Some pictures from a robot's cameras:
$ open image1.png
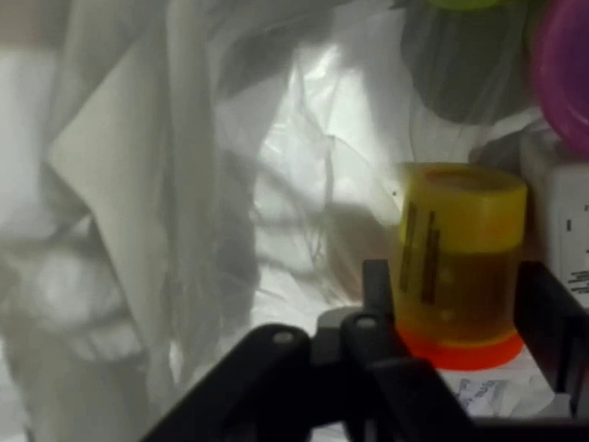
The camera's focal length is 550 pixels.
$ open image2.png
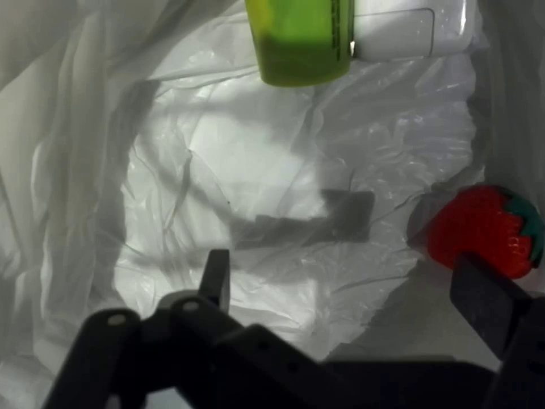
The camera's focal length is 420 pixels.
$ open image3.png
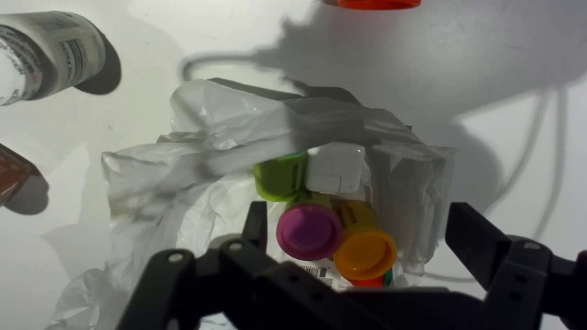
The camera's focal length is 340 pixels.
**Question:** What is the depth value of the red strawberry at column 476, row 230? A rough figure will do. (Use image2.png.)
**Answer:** Somewhere near 7 in.

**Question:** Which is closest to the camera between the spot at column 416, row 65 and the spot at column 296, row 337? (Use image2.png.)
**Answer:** Going with the spot at column 416, row 65.

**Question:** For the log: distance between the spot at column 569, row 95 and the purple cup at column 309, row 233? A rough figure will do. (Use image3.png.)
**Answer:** Roughly 9 in.

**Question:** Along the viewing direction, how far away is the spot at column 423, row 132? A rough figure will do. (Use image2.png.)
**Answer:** Looks like 8 in.

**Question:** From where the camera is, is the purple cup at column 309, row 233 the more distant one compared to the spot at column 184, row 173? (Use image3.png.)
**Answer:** Yes

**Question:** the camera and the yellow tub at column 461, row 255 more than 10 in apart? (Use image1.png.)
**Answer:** No

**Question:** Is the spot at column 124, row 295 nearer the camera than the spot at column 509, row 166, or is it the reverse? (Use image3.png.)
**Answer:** I'd say the spot at column 124, row 295.

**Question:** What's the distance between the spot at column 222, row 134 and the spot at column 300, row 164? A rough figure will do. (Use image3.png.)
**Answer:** Just about 3 in.

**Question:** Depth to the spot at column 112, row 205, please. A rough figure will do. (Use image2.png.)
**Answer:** Around 8 in.

